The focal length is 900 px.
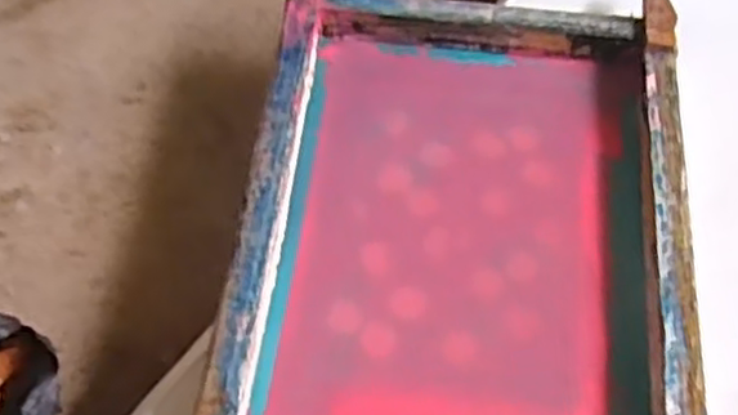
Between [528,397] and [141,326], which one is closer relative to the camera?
[528,397]

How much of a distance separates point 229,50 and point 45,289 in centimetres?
29.2

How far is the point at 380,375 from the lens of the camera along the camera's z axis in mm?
681

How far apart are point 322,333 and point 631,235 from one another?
10.71 inches

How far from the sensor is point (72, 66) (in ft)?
3.055

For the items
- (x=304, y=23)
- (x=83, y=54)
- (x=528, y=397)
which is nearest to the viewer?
(x=528, y=397)

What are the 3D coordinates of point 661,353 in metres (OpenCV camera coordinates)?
(0.220, 0.110, 0.661)

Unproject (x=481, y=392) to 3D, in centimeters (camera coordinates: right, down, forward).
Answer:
(8.5, 13.9, 67.0)

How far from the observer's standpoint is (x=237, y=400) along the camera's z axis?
0.632 meters

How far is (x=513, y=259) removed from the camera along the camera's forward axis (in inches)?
28.44

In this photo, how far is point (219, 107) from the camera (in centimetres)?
88.9

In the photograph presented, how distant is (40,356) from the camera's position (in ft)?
2.153

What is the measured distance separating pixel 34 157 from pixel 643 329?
56.9cm

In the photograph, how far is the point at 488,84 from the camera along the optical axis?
0.826 metres

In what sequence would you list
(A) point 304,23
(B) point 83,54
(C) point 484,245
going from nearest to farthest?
(C) point 484,245 → (A) point 304,23 → (B) point 83,54

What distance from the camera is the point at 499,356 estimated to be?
68.4cm

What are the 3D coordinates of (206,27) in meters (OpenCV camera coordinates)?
(-0.162, -0.182, 0.923)

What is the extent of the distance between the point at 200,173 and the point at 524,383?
1.214 feet

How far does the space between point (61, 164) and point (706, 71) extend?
23.96 inches

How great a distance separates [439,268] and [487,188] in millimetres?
86

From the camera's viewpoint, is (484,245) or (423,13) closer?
(484,245)

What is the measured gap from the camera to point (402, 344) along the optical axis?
693 millimetres
